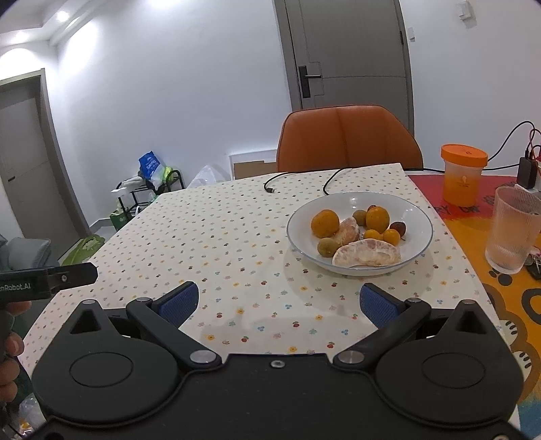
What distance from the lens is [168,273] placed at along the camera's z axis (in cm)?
36.5

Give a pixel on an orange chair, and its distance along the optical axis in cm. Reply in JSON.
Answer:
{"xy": [348, 139], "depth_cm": 76.1}

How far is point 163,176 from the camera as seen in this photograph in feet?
6.165

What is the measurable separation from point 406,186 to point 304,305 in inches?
14.85

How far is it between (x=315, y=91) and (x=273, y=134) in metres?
0.441

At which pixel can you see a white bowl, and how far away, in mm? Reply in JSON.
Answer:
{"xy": [419, 217], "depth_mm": 331}

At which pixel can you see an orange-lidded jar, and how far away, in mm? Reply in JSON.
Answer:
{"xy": [462, 178], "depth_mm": 372}

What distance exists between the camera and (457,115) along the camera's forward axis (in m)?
0.941

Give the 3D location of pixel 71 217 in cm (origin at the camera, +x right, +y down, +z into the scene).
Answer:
(-231.6, -7.3, 213.2)

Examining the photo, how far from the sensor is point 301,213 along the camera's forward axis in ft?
1.293

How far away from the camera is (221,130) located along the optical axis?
5.869ft

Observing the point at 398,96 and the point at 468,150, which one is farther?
the point at 398,96

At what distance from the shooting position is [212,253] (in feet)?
1.299

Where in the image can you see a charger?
(528, 173)

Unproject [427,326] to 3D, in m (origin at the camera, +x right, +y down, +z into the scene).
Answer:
(0.054, 0.037, 0.075)

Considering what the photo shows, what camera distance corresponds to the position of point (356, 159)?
771 mm

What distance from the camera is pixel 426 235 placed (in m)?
0.291

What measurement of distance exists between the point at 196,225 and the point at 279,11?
5.512 ft

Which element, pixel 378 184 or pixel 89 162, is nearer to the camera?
pixel 378 184

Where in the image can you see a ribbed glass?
[512,230]

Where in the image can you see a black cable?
(270,189)

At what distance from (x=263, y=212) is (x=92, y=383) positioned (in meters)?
0.457

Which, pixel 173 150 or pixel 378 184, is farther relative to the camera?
pixel 173 150
